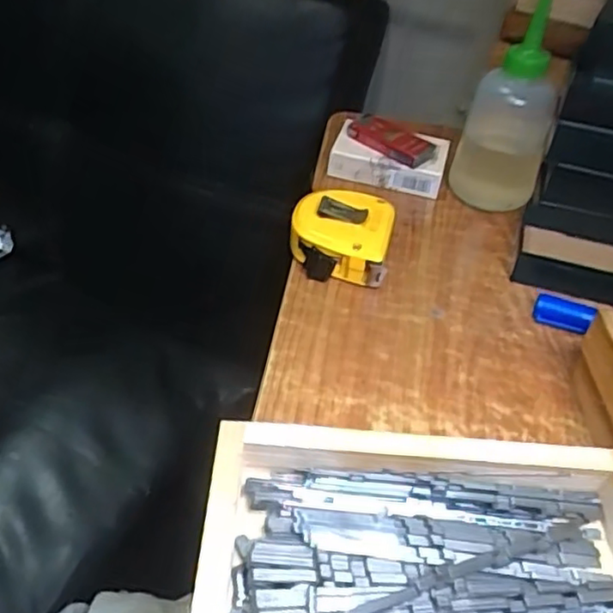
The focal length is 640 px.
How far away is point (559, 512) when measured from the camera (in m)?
0.302

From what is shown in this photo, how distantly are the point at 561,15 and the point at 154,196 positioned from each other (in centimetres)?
59.2

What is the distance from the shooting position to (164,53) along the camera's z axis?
786 millimetres

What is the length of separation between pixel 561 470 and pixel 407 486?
0.240ft

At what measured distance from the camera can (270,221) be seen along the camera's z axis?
0.789 meters

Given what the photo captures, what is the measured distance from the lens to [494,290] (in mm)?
431

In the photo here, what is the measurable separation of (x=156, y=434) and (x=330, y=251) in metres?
0.426

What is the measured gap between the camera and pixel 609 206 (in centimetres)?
45.7

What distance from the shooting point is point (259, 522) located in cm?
29.7

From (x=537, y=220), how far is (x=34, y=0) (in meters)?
0.789

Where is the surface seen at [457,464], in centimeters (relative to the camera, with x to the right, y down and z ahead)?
(7.1, 7.4, 29.9)

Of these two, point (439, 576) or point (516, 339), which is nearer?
point (439, 576)

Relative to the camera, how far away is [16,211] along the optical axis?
102.1 centimetres

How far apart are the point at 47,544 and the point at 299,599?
0.497m

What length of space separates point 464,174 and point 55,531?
0.540 meters

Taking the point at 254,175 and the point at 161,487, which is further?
the point at 254,175

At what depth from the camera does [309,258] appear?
41.9 centimetres

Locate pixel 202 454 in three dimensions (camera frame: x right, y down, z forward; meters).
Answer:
(-0.119, 0.168, 0.725)

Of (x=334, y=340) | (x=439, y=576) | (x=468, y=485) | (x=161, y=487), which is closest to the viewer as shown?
(x=439, y=576)

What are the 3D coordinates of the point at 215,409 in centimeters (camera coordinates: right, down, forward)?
(-11.4, 12.8, 79.5)

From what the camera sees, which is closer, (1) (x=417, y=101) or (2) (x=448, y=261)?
(2) (x=448, y=261)

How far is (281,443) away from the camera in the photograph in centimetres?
29.5

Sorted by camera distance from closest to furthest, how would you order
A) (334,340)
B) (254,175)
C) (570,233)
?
(334,340) → (570,233) → (254,175)
